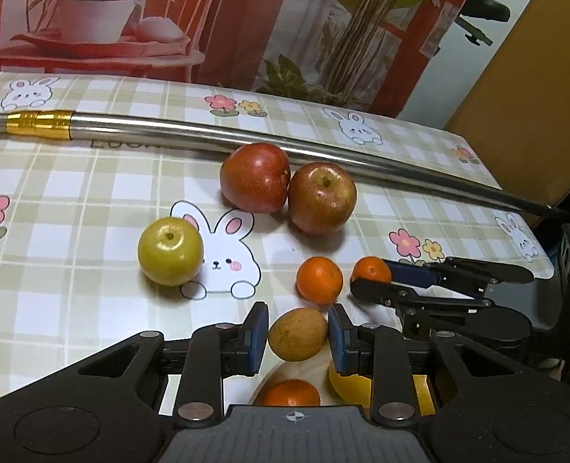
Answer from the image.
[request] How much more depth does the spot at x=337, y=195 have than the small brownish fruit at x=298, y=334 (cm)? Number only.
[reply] 14.7
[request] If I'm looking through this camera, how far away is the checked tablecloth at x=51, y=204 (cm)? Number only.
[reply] 22.9
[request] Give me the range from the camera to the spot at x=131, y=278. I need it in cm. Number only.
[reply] 22.1
